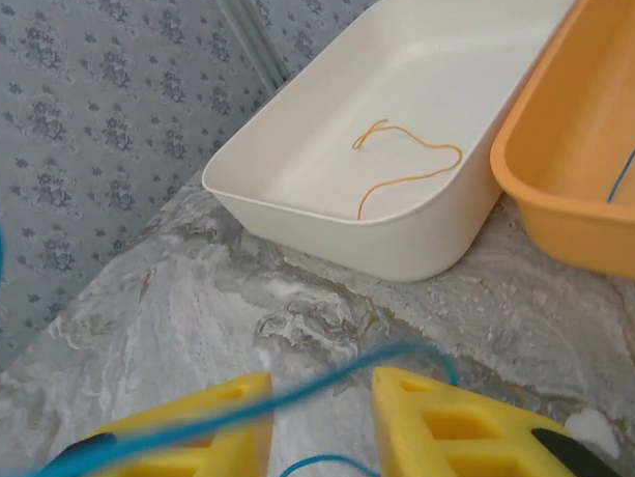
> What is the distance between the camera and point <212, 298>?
376mm
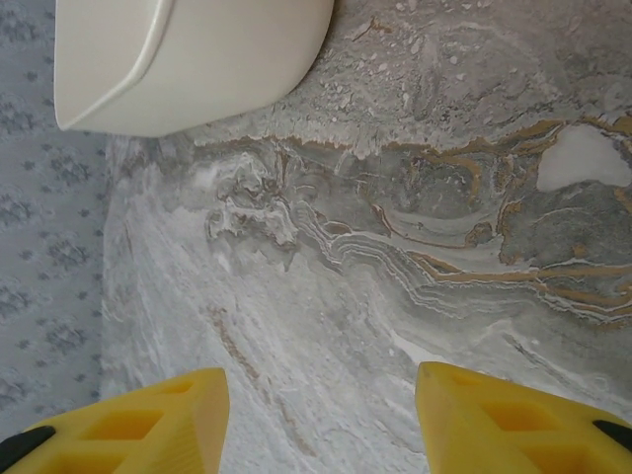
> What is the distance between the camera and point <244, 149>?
232mm
